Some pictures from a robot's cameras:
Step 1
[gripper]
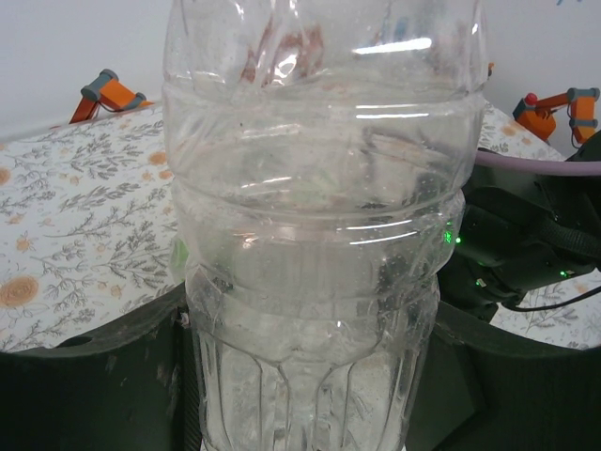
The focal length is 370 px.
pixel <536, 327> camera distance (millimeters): 459
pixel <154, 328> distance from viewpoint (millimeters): 84
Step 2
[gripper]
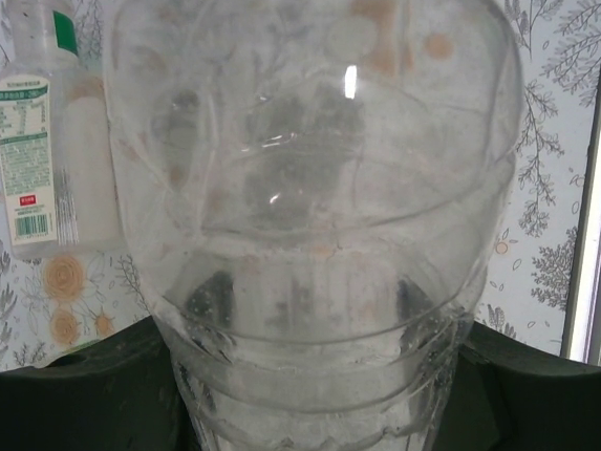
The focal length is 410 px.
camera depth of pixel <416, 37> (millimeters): 309
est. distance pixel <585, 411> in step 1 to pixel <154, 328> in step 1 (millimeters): 78
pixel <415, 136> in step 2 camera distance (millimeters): 311
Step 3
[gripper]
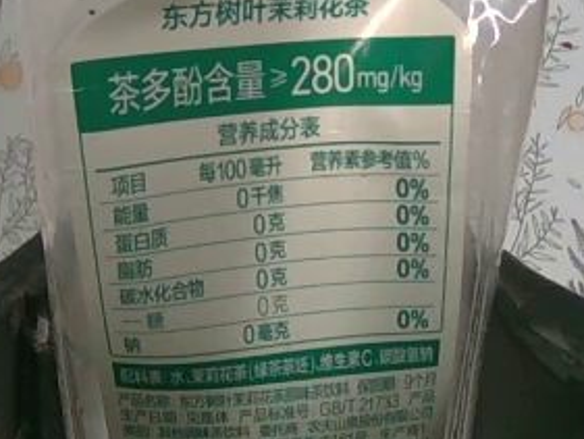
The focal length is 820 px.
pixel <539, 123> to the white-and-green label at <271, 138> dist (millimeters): 257
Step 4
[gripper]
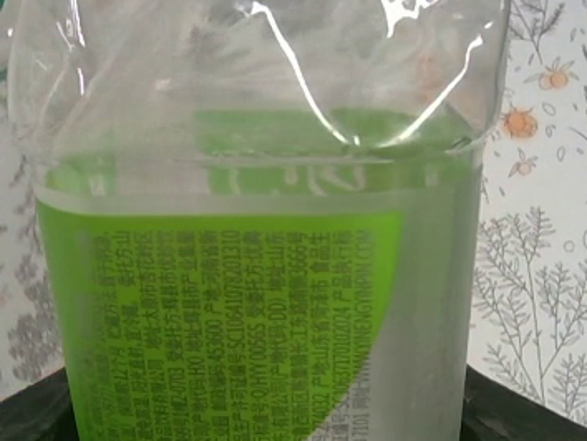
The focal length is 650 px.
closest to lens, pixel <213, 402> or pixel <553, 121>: pixel <213, 402>
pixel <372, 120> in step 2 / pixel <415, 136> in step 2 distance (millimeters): 36
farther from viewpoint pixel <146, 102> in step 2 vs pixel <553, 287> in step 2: pixel <146, 102> in step 2
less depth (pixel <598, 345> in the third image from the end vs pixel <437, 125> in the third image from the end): pixel <598, 345> in the third image from the end
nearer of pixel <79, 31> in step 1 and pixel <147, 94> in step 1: pixel <79, 31> in step 1
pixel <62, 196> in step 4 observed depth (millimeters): 67
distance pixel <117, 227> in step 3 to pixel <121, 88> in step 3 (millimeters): 15
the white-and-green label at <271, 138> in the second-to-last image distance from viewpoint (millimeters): 85
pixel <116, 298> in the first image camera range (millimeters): 428
